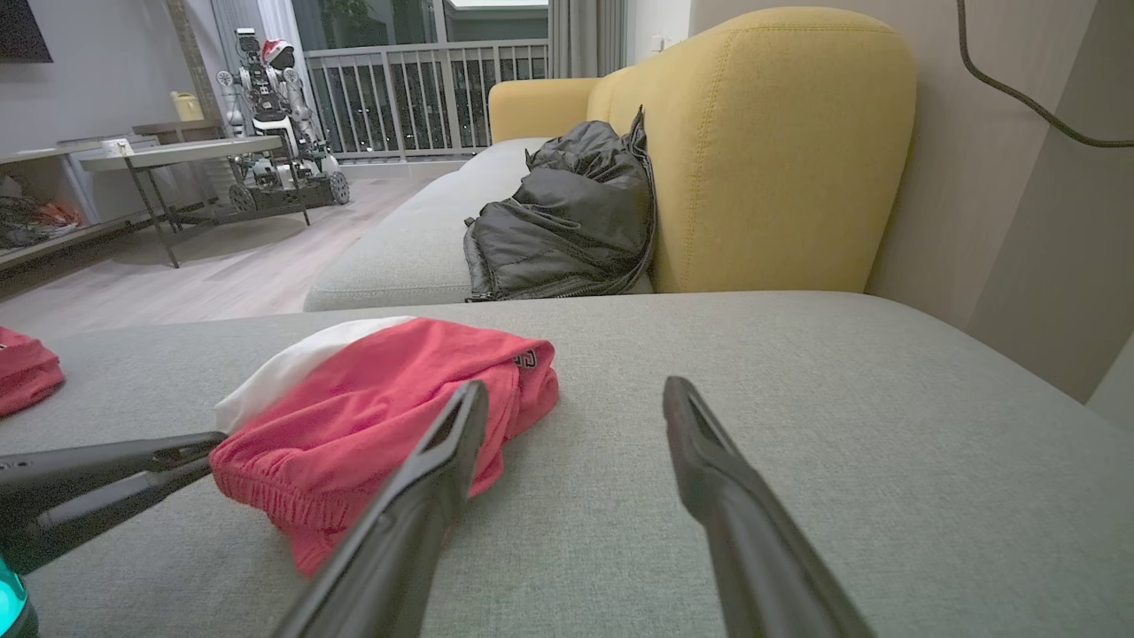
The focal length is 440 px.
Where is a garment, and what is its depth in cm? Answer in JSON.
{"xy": [329, 417], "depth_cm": 21.8}
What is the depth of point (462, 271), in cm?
66.7
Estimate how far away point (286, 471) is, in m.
0.189
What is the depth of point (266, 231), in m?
2.262
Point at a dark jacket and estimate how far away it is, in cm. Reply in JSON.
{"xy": [556, 240], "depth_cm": 62.6}
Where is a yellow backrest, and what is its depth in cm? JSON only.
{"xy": [777, 96], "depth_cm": 53.2}
